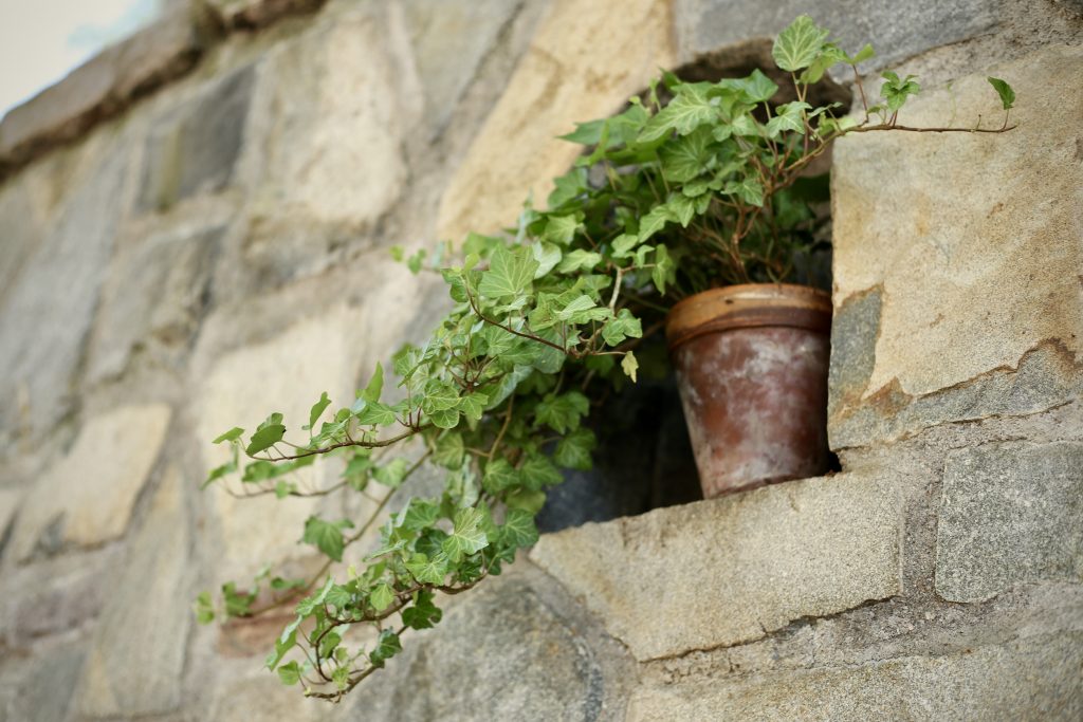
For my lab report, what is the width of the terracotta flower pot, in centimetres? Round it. 15 cm
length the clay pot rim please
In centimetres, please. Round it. 12 cm
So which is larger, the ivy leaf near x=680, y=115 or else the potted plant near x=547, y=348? The potted plant
